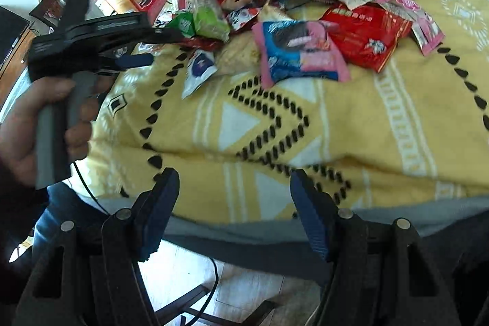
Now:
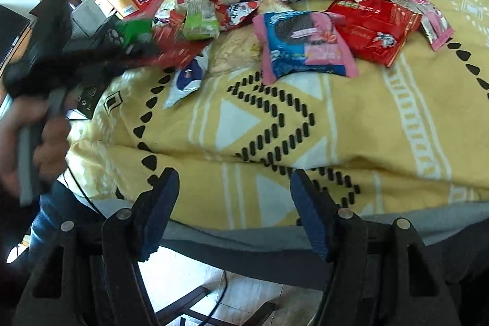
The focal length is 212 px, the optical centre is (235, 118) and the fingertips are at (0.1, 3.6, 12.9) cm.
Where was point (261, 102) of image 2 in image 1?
[260, 105]
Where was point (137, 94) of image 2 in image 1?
[141, 97]
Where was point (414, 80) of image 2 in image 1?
[403, 83]
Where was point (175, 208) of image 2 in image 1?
[176, 207]
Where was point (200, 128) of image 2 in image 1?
[203, 129]
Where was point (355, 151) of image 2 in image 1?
[345, 149]
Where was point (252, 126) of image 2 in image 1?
[252, 127]
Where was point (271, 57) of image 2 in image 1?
[269, 64]
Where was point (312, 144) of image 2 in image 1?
[307, 144]
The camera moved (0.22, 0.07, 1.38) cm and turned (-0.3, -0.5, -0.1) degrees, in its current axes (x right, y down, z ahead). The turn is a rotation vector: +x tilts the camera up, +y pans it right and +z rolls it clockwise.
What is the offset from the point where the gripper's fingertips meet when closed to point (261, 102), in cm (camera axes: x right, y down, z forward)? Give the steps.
Same point in image 1: (260, 105)
Lens distortion: small
Without the rotation = (260, 105) rotated by (0.3, 0.5, 0.1) degrees = (262, 104)
Shift in y = 104 - 102 = 2 px, too small to triangulate
Depth ≈ 15.8 cm
Right of the camera = (x - centre x) × depth / focal length = (261 - 235) × 15.8 / 212 = 1.9 cm
Down from the camera = (y - centre y) × depth / focal length = (102 - 118) × 15.8 / 212 = -1.2 cm
Offset = (right, down, depth) - fingertips = (1.9, -1.2, 15.8) - (0.1, 3.6, 12.9) = (1.8, -4.8, 2.9) cm
Would closing now pinch that exact spot? no
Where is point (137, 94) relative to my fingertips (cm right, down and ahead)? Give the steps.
Same point in image 1: (141, 97)
Lens distortion: small
Without the rotation = (141, 97) rotated by (0.3, 0.5, 0.1) degrees = (143, 96)
Shift in x = 143 - 137 = 6 px, too small to triangulate
Depth ≈ 24.3 cm
Right of the camera ≈ -12.2 cm
Down from the camera ≈ -2.9 cm
Offset = (right, down, depth) - fingertips = (-12.2, -2.9, 24.3) - (0.1, 3.6, 12.9) = (-12.3, -6.5, 11.4) cm
Would closing now pinch that exact spot? no
